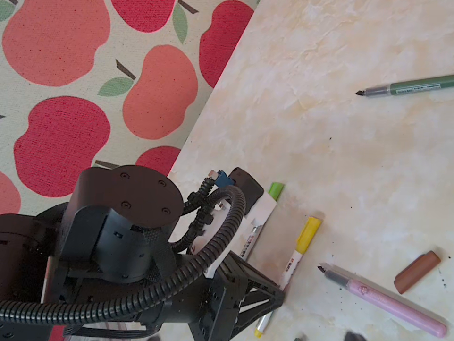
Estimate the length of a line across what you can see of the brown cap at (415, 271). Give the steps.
True size ≈ 4.2 cm
Edges: (396, 287), (436, 254)
Size in pixels = √((436 - 396)² + (287 - 254)²) = 52 px
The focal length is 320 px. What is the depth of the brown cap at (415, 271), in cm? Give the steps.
Distance = focal length × true size / size in pixels = 320 × 4.2 / 52 = 25.8 cm
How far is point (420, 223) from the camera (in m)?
0.286
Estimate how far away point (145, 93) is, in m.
0.639
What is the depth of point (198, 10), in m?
0.651
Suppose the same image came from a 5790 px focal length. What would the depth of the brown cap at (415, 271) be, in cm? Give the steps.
Distance = focal length × true size / size in pixels = 5790 × 4.2 / 52 = 467.7 cm
